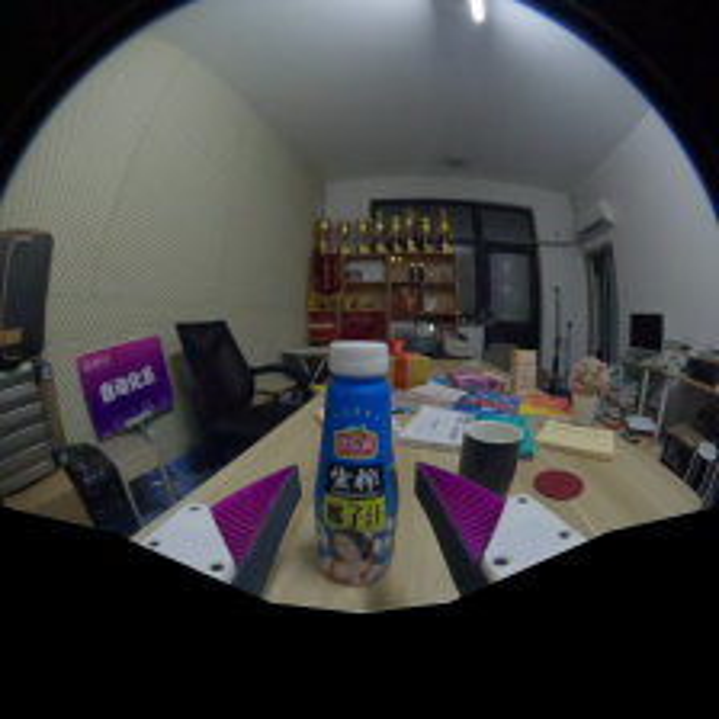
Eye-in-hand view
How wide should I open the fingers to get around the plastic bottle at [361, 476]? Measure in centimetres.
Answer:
About 5 cm
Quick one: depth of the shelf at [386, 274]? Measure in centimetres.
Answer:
About 315 cm
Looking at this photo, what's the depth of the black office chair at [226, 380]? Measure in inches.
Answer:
About 55 in
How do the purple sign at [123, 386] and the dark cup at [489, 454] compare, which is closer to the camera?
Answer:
The dark cup
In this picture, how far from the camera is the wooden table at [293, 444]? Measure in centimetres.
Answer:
About 51 cm
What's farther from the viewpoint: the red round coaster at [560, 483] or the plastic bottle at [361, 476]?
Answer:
The red round coaster
